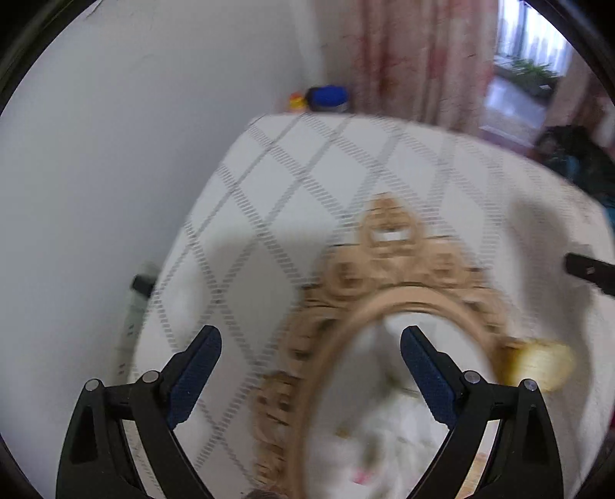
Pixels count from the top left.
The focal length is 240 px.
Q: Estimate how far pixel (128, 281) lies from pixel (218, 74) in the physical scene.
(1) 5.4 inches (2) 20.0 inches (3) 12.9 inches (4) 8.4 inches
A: 2
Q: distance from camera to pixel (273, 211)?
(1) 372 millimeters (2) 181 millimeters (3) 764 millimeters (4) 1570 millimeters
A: 2
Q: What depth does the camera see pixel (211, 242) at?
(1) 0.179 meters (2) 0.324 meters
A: 1
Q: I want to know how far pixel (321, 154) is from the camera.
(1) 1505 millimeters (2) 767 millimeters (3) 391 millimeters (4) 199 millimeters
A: 4
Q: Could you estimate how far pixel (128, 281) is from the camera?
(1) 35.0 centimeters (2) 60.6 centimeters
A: 1
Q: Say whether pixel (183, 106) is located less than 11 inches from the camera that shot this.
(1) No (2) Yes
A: 1
